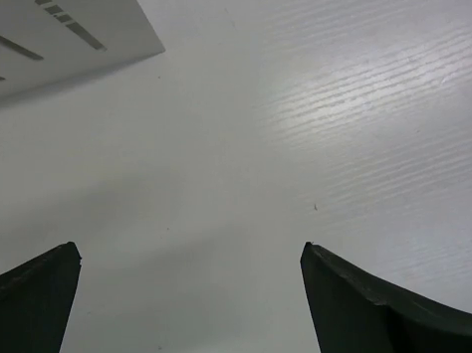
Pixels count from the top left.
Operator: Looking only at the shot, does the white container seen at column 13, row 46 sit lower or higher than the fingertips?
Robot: higher
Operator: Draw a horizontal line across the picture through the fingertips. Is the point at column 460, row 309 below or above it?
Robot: below
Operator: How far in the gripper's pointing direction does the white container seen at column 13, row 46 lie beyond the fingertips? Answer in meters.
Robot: 0.091 meters
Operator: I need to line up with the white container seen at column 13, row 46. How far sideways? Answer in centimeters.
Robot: 8.2 centimeters to the left
